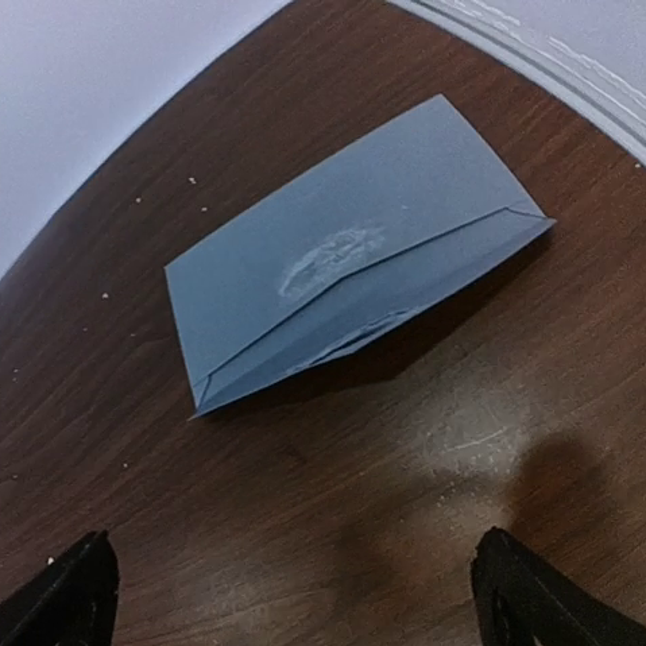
1. How far above or below the gripper's pointing line does the envelope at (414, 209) sit in the in-hand camera?
Target offset 46 mm up.
2. left or right of the jaws: the envelope
The envelope? right.
3. If the hand keeps moving straight where it points, how far until the fingertips are level with the envelope?
Estimated 183 mm.
